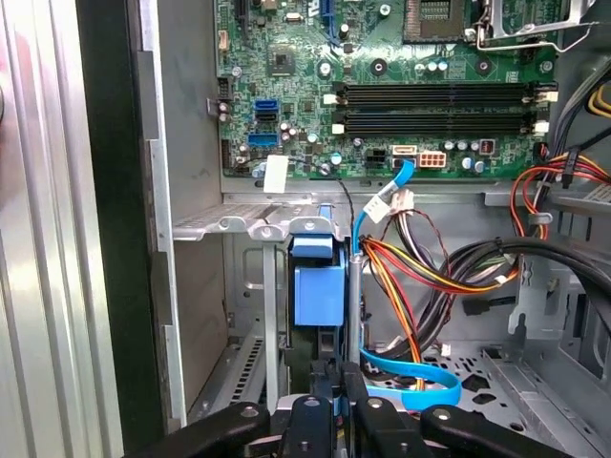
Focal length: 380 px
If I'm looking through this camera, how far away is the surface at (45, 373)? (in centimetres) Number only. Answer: 36.4
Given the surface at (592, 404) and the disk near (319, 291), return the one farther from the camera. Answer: surface at (592, 404)
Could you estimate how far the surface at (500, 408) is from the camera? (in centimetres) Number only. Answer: 24.9
